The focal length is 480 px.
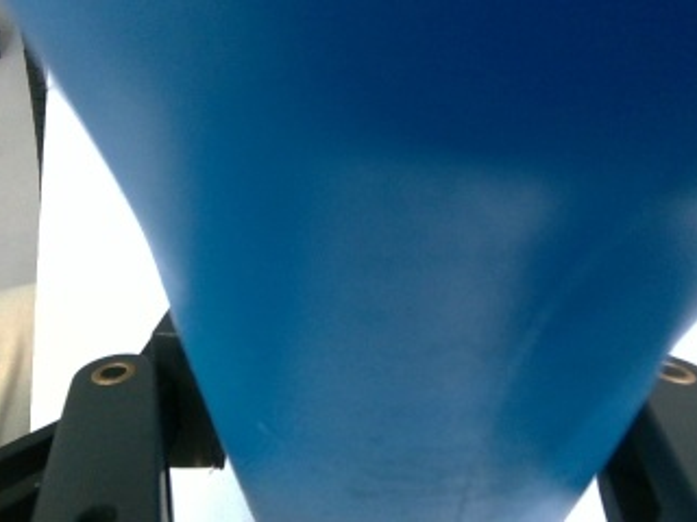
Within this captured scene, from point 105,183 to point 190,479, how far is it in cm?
18.1

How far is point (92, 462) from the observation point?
0.181 ft

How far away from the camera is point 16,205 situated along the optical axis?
40.74 inches

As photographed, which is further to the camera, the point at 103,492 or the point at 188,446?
the point at 188,446

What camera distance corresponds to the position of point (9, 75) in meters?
1.379

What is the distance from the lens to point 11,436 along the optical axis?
32.1cm

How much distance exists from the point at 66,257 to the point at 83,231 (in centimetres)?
1.9

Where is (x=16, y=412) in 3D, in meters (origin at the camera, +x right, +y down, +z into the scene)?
(-0.239, 0.109, 0.323)

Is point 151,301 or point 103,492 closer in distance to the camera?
point 103,492

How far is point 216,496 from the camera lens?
0.460 ft

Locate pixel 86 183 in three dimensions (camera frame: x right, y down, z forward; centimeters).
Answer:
(-14.8, -4.4, 25.8)

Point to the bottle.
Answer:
[404,242]

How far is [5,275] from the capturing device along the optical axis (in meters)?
0.909

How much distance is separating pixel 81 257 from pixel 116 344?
0.060 m

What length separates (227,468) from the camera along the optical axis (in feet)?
0.481

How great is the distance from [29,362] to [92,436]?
34.5 cm

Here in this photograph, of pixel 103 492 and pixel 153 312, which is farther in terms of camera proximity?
pixel 153 312

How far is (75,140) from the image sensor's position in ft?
0.952
